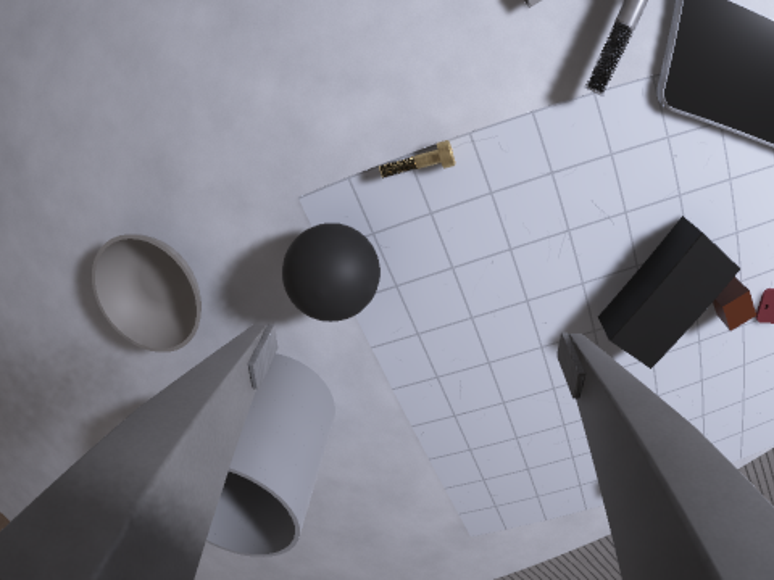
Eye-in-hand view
### Quick one: lateral offset from the jaws to the cube at pixel (734, 305), in cm?
20.5 centimetres to the right

### Say how the jaws should travel, in their own frame, to arrive at the mug. Measure in cm.
8.2 centimetres to the left, then 14.6 centimetres down, then 9.6 centimetres forward

### Determine the displacement, expressed in the gripper frame, that brings the fingertips to the bolt at pixel (615, 44). Measure in cm.
10.0 centimetres to the right, then 7.8 centimetres up, then 16.1 centimetres forward

### What's the fingertip-to-target distance if the target is the block at pixel (668, 294), in cm?
21.7 centimetres

### is it lined up with the ball within 3 centimetres or not
no

